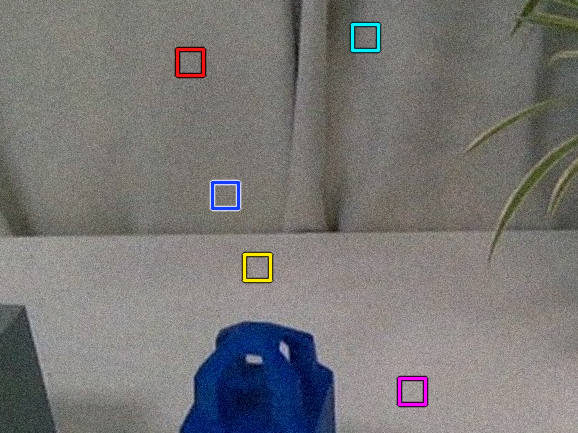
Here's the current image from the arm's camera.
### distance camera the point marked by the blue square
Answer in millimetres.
602 mm

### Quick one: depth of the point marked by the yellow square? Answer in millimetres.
565 mm

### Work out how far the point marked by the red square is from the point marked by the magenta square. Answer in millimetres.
256 mm

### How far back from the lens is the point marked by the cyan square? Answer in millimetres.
547 mm

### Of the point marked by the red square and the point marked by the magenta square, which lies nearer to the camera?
the point marked by the magenta square

